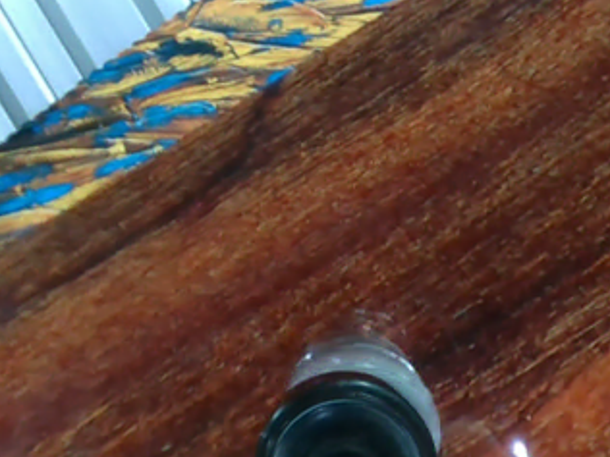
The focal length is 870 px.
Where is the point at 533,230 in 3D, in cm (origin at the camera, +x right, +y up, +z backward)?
(11.2, -0.1, -42.1)

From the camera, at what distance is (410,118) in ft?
1.376

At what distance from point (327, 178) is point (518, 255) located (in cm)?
10.1

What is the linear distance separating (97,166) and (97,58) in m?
0.051

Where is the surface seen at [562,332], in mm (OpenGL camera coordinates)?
(127, -51, -421)

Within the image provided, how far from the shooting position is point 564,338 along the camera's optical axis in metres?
0.421

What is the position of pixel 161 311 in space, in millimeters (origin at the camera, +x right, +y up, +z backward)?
(-69, -40, -421)

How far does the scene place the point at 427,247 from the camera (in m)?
0.421

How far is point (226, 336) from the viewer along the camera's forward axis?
0.422 meters

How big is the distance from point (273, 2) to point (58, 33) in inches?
4.01

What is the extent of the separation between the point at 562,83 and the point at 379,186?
0.335ft

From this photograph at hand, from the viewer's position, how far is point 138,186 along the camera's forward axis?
0.420 meters

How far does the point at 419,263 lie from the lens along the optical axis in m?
0.421

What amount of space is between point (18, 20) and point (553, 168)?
0.866ft

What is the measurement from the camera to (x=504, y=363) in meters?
0.422

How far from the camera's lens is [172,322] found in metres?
0.422

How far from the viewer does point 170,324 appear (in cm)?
42.2

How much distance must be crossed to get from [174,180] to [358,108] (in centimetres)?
9.4
